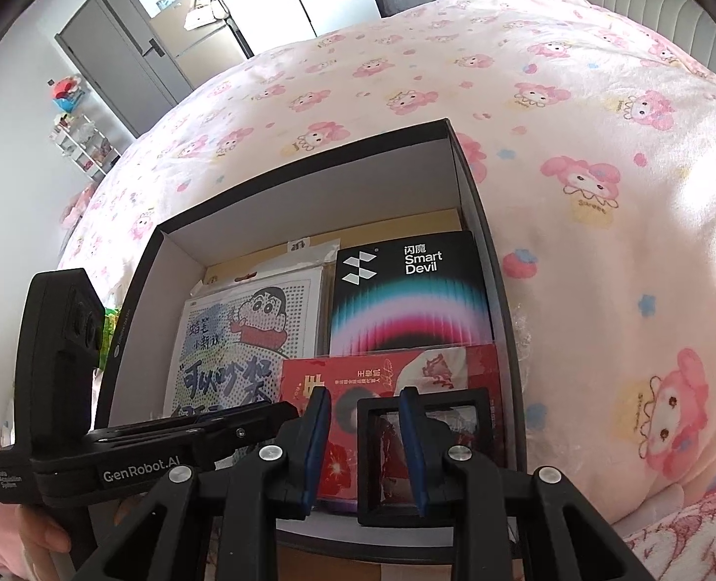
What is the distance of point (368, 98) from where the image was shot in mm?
439

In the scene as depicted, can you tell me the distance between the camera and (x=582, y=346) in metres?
0.161

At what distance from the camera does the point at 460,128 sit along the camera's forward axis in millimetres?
323

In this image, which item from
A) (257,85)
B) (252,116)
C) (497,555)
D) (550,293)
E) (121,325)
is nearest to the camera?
(497,555)

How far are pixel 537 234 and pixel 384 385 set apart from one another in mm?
171

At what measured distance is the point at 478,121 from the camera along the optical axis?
321mm

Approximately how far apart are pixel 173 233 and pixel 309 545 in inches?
12.19

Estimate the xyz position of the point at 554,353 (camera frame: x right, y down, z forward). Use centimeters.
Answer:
(12.9, 3.9, 16.8)

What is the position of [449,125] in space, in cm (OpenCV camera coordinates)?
(6.0, -11.2, 17.6)

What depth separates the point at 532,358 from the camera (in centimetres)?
17.3

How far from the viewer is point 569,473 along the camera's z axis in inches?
4.99

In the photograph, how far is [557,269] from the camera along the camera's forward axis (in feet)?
0.634

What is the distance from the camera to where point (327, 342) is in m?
0.211

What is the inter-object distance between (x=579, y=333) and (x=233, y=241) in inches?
12.46

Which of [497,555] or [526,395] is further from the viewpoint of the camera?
[526,395]

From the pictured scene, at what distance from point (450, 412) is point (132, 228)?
646 mm

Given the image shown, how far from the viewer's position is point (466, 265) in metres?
0.196

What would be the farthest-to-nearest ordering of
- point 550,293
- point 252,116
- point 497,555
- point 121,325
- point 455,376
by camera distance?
point 252,116
point 121,325
point 550,293
point 455,376
point 497,555

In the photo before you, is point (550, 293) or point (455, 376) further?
point (550, 293)

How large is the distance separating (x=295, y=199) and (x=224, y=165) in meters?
0.309

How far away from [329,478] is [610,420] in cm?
18.3

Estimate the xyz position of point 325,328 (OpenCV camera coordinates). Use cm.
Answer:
(-2.4, 2.7, 21.6)

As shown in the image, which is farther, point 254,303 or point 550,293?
point 254,303
